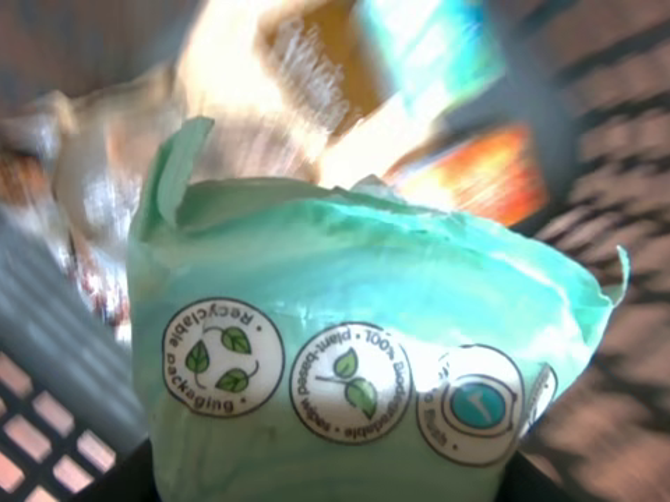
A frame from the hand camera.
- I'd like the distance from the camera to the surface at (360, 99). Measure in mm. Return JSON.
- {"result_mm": 269}
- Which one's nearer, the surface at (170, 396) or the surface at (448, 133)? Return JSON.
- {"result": "surface at (170, 396)"}
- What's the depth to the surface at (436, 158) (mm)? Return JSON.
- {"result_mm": 293}
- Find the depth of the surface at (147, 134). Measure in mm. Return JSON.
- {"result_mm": 261}
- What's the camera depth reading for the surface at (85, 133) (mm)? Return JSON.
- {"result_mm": 260}
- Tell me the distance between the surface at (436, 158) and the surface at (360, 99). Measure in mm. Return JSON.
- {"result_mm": 63}
